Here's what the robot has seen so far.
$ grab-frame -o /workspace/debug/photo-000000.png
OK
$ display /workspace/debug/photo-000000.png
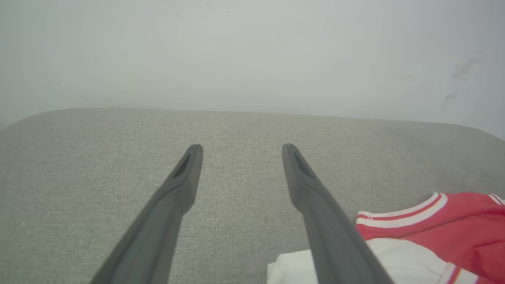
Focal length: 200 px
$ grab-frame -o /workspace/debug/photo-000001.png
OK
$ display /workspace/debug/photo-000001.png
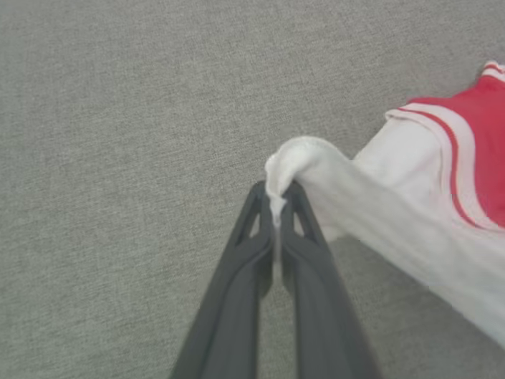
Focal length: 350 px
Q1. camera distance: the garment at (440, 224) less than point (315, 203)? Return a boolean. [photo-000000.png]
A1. false

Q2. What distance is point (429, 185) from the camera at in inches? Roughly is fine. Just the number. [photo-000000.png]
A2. 11

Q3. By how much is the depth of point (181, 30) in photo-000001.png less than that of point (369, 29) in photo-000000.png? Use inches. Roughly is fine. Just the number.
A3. 10

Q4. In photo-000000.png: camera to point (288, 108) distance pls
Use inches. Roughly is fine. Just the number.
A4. 24

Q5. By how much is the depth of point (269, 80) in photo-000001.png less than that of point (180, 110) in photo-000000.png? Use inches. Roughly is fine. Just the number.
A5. 8

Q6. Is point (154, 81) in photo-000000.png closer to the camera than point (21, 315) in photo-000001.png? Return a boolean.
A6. false

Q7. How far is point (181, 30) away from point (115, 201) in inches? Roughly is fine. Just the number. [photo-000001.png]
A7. 5

